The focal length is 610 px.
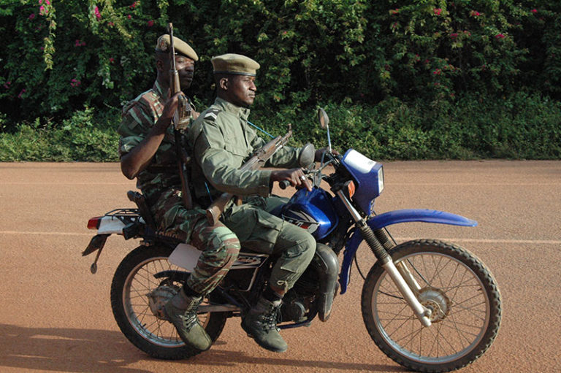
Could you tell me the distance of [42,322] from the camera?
4566 mm

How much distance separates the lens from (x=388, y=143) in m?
13.6

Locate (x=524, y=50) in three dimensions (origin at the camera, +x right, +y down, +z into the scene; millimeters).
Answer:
(6089, -3386, 15211)

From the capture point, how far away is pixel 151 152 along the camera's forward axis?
135 inches

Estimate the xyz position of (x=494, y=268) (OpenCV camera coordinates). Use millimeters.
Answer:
(1889, 727, 5379)

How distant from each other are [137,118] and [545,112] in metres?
12.4

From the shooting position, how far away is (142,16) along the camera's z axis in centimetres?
1633

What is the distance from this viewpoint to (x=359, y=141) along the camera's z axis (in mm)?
13797

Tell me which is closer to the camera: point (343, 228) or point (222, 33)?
point (343, 228)

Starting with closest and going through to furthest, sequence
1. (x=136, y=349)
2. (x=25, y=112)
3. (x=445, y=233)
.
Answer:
(x=136, y=349) < (x=445, y=233) < (x=25, y=112)

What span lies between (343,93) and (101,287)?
12.3 meters

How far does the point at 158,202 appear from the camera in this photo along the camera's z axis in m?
3.66

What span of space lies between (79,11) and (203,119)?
47.3 feet

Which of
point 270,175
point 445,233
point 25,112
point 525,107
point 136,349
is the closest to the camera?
point 270,175

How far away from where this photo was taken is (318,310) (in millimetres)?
3559

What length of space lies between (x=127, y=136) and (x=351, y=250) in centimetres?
153

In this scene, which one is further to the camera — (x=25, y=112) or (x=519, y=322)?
(x=25, y=112)

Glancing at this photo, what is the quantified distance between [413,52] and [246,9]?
4416mm

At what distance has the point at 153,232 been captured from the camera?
12.4 ft

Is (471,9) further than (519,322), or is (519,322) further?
(471,9)

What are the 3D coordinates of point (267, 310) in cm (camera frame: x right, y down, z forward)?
(-8, 73, 359)

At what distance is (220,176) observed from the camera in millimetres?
3258

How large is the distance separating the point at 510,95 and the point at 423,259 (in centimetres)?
1273
